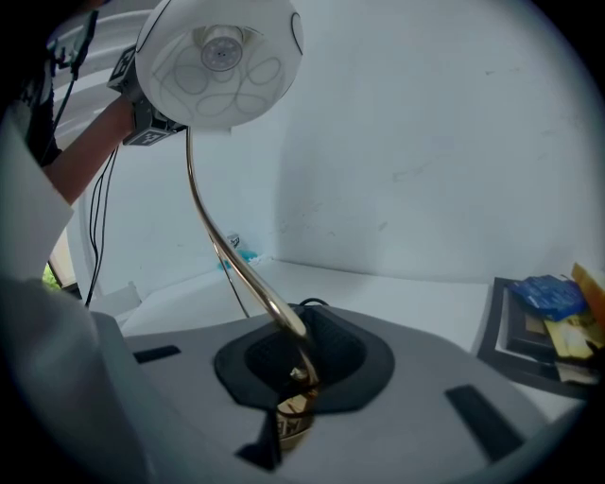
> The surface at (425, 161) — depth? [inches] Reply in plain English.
The camera sees the surface at (425, 161) at a depth of 6.4 inches.
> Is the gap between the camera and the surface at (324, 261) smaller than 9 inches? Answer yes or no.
No
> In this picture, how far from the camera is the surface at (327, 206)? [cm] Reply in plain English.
The z-distance from the camera to the surface at (327, 206) is 33.1 centimetres.
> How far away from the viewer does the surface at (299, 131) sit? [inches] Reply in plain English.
The z-distance from the camera to the surface at (299, 131) is 13.0 inches.
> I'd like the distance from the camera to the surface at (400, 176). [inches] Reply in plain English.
The camera sees the surface at (400, 176) at a depth of 7.9 inches.
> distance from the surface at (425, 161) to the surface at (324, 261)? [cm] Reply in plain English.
The segment joining the surface at (425, 161) and the surface at (324, 261) has a length of 31.3 centimetres.
